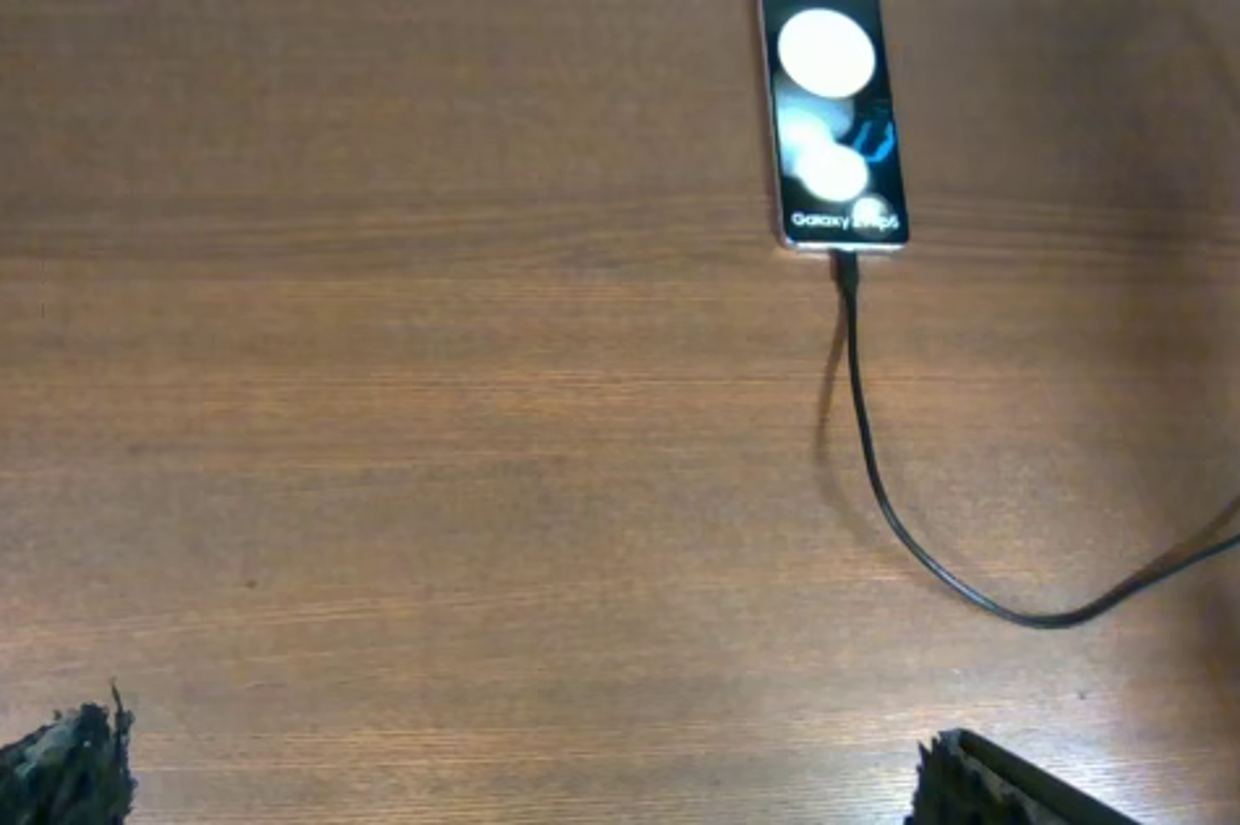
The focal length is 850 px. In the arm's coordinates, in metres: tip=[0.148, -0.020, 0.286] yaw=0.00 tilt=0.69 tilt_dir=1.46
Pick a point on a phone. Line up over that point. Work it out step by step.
Phone: pixel (841, 207)
Spot straight below the gripper: (470, 695)
Offset right in the picture ≈ 0.189 m
Offset up in the picture ≈ 0.254 m
Picture right, in the arm's axes = (cos(yaw), sin(yaw)) = (cos(0.00), sin(0.00)) = (1.000, 0.000)
Picture up, in the arm's axes = (-sin(yaw), cos(yaw)) = (0.000, 1.000)
Move = offset right · picture right + offset up · picture up = 0.189 · (1.000, 0.000) + 0.254 · (0.000, 1.000) = (0.189, 0.254) m
Goal = tip + move = (0.148, -0.020) + (0.189, 0.254) = (0.337, 0.234) m
Distance to move = √(0.189² + 0.254²) = 0.317 m
Lined up before moving (within 0.02 m)? 0.317 ≥ 0.02, so no
